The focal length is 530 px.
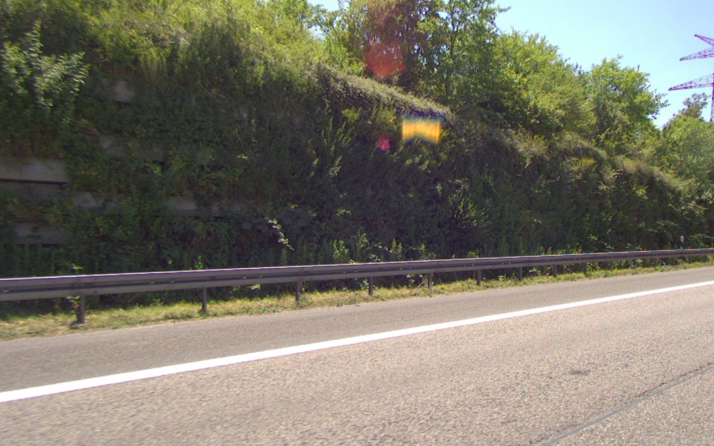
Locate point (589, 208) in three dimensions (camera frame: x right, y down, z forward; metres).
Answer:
(10.57, -0.62, 23.49)

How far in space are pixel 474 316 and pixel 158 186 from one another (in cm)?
743

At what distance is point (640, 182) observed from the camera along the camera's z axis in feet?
90.6

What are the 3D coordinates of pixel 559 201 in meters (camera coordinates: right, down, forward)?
(8.55, -0.87, 21.85)

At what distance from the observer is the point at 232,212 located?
13.1 meters

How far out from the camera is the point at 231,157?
1345 cm

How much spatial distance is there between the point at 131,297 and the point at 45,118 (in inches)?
149

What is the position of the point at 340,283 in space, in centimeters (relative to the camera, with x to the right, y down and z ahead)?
(-42, 150, 1359)

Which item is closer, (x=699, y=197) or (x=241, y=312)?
(x=241, y=312)

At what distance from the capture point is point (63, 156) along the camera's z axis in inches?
443

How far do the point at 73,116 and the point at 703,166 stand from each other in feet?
130

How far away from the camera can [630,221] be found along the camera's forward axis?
25338 mm

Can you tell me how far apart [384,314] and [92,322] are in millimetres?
4701

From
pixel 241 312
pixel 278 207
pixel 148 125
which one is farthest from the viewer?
pixel 278 207

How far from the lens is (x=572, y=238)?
2147cm

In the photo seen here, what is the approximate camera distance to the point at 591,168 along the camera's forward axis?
24.6 meters

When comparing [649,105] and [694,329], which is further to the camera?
[649,105]

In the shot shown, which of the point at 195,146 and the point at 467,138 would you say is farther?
the point at 467,138

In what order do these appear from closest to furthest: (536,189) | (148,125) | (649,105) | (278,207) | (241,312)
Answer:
(241,312)
(148,125)
(278,207)
(536,189)
(649,105)

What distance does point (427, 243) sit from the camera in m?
16.5

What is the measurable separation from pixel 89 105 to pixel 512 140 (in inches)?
588

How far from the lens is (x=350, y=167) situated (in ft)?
50.9

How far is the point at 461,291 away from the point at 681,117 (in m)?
39.3
